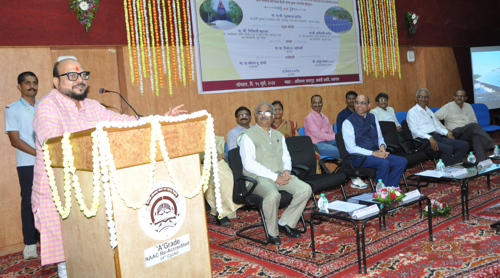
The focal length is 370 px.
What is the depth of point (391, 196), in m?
3.154
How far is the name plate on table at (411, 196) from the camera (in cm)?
328.5
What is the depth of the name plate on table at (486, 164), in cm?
432.8
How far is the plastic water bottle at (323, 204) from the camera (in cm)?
306.2
